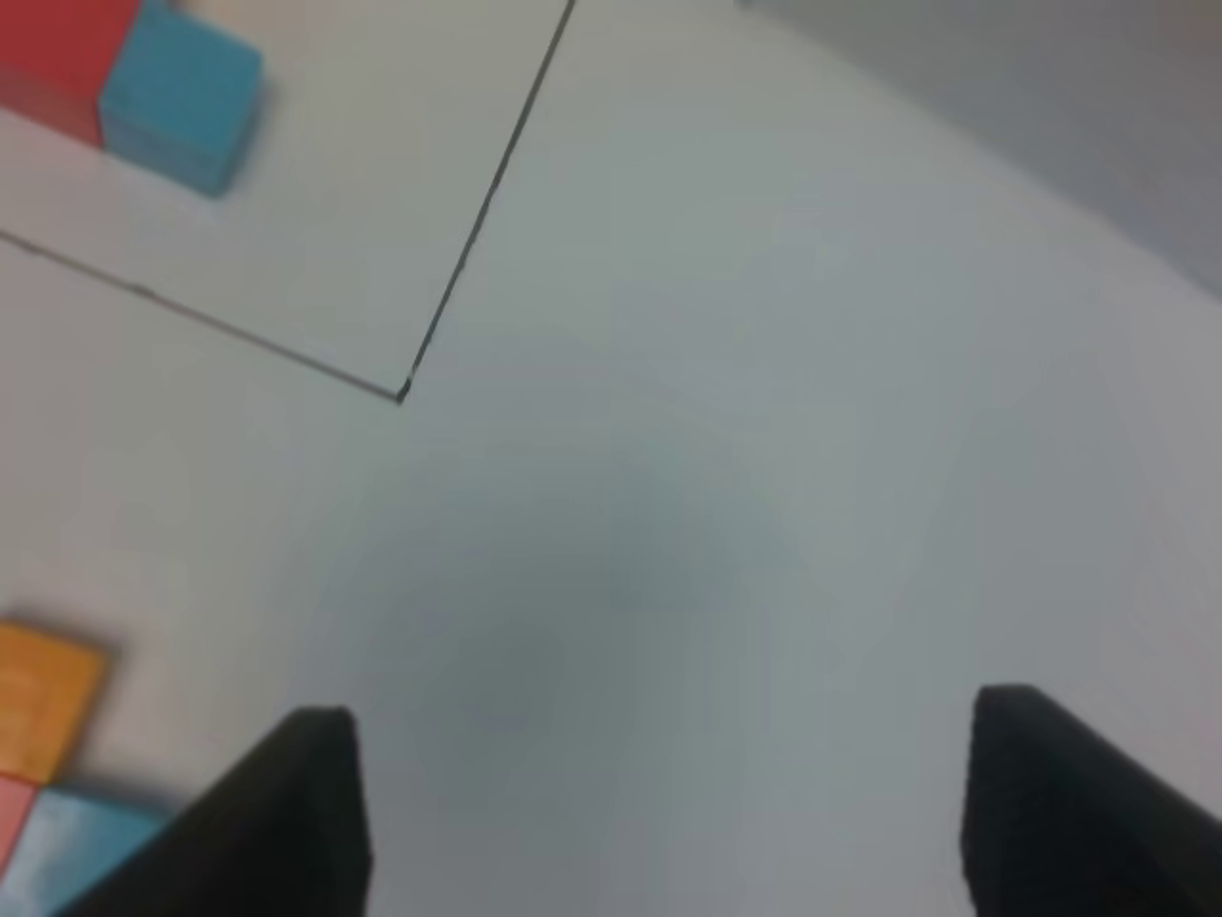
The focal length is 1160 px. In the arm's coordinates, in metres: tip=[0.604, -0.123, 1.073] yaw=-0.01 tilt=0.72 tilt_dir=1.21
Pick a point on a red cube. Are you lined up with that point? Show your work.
Red cube: at (62, 46)
Spot straight below the gripper: (327, 775)
Error right in the picture ≈ -0.105 m
Error up in the picture ≈ 0.233 m
Picture right, in the arm's axes = (cos(yaw), sin(yaw)) = (cos(-0.01), sin(-0.01)) = (1.000, -0.010)
Picture up, in the arm's axes = (-sin(yaw), cos(yaw)) = (0.010, 1.000)
Move = error right * picture right + error up * picture up = -0.105 * (1.000, -0.010) + 0.233 * (0.010, 1.000) = (-0.103, 0.234) m
New position = tip + move = (0.604, -0.123) + (-0.103, 0.234) = (0.501, 0.111) m
Distance to move = sqrt((-0.103)^2 + 0.234^2) = 0.256 m
Lined up (within 0.02 m)? 0.256 >= 0.02, so no
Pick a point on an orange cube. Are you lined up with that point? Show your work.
Orange cube: at (48, 673)
Spot straight below the gripper: (327, 775)
Error right in the picture ≈ -0.087 m
Error up in the picture ≈ 0.030 m
Picture right, in the arm's axes = (cos(yaw), sin(yaw)) = (cos(-0.01), sin(-0.01)) = (1.000, -0.010)
Picture up, in the arm's axes = (-sin(yaw), cos(yaw)) = (0.010, 1.000)
Move = error right * picture right + error up * picture up = -0.087 * (1.000, -0.010) + 0.030 * (0.010, 1.000) = (-0.087, 0.031) m
New position = tip + move = (0.604, -0.123) + (-0.087, 0.031) = (0.517, -0.092) m
Distance to move = sqrt((-0.087)^2 + 0.031^2) = 0.092 m
Lined up (within 0.02 m)? 0.092 >= 0.02, so no
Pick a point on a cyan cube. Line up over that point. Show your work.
Cyan cube: at (180, 96)
Spot straight below the gripper: (327, 775)
Error right in the picture ≈ -0.067 m
Error up in the picture ≈ 0.223 m
Picture right, in the arm's axes = (cos(yaw), sin(yaw)) = (cos(-0.01), sin(-0.01)) = (1.000, -0.010)
Picture up, in the arm's axes = (-sin(yaw), cos(yaw)) = (0.010, 1.000)
Move = error right * picture right + error up * picture up = -0.067 * (1.000, -0.010) + 0.223 * (0.010, 1.000) = (-0.065, 0.224) m
New position = tip + move = (0.604, -0.123) + (-0.065, 0.224) = (0.539, 0.101) m
Distance to move = sqrt((-0.065)^2 + 0.224^2) = 0.233 m
Lined up already (within 0.02 m)? 0.233 >= 0.02, so no
